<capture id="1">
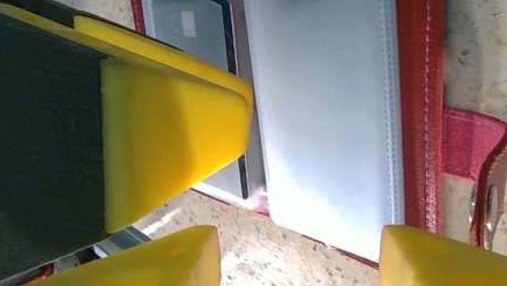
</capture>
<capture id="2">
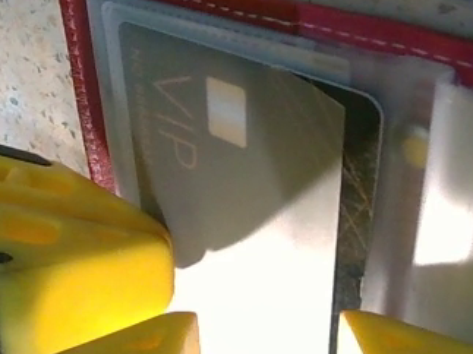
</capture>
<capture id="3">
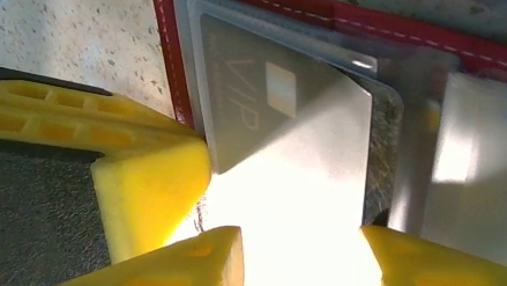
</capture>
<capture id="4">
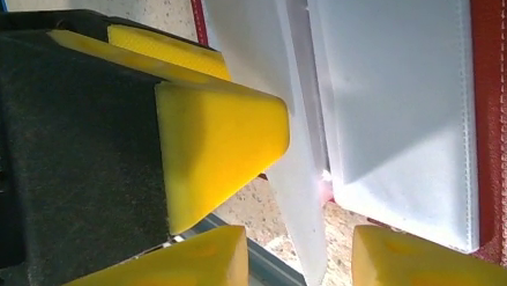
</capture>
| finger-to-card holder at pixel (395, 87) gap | 2.8 inches. |
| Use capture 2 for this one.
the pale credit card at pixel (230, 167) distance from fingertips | 1.2 inches. |
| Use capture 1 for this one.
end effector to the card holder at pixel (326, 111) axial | 2.5 inches. |
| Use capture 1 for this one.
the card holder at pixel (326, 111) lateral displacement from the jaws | 0.4 inches right. |
